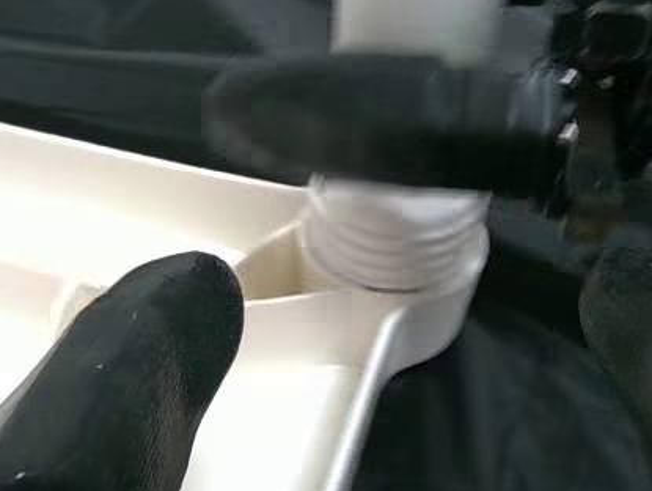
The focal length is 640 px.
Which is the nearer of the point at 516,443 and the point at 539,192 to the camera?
the point at 539,192

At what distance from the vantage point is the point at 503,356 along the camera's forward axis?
205 millimetres

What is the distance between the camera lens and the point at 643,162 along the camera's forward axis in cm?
12.6

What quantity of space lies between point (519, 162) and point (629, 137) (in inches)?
1.11

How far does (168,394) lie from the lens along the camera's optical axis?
0.234 ft

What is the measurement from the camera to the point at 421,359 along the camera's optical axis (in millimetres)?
196

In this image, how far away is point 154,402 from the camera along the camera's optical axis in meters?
0.068

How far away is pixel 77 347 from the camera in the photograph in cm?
6.8

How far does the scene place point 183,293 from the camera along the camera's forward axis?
83 mm

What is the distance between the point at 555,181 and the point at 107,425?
0.278ft

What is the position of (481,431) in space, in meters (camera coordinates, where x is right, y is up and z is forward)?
(0.046, -0.055, 0.186)

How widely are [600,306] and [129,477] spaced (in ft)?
0.235

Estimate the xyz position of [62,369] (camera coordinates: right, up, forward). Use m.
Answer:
(-0.026, -0.012, 0.065)

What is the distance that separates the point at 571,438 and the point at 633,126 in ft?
0.339

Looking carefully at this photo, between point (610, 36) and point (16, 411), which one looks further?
point (610, 36)

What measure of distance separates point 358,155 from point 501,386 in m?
0.115

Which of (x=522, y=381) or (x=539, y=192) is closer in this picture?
(x=539, y=192)

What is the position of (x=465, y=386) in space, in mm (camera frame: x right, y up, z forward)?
(44, -44, 198)

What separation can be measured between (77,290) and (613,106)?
0.155m

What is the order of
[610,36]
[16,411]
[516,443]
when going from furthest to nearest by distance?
[516,443] > [610,36] > [16,411]

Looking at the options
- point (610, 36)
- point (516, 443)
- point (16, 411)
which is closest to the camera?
point (16, 411)

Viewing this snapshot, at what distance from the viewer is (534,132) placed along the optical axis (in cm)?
10.8

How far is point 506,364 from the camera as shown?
8.01 inches
